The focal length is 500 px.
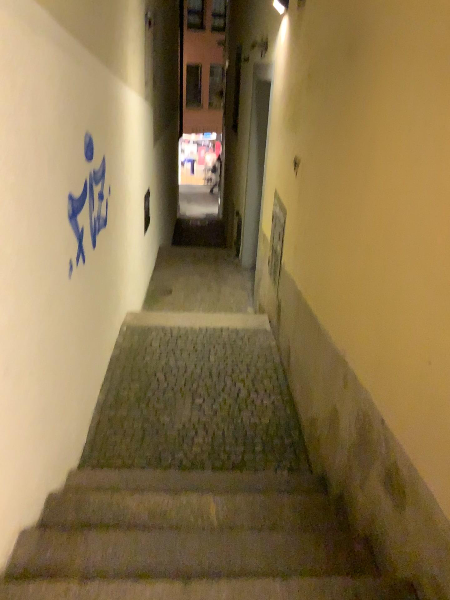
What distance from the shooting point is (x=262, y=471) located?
2629mm

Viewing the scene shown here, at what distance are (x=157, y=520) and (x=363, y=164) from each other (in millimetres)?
1649

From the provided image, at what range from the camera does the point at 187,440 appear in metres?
2.96

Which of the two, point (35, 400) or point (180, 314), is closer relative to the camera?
point (35, 400)

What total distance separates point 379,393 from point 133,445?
1.59 m

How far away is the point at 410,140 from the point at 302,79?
2334 mm

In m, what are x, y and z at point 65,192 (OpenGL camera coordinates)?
(-0.72, 0.46, -2.28)

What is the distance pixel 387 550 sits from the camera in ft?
5.39

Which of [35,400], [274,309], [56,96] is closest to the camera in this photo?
[35,400]

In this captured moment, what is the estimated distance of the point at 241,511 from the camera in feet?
6.64

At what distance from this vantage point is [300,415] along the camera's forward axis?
128 inches

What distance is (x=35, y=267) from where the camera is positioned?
1826 millimetres

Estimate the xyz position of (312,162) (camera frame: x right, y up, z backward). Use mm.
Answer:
(558, 839, -3182)

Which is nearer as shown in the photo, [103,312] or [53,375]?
[53,375]

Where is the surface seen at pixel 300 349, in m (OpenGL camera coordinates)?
(0.51, -0.37, -3.33)

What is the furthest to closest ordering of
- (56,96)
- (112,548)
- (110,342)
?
(110,342) > (56,96) > (112,548)

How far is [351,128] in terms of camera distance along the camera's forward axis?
90.3 inches

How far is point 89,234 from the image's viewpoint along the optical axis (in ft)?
9.41

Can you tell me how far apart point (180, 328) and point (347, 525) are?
2689mm

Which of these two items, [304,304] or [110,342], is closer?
[304,304]

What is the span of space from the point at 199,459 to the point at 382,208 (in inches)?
66.7

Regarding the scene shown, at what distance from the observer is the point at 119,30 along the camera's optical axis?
3.73 metres

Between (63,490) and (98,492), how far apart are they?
151 millimetres
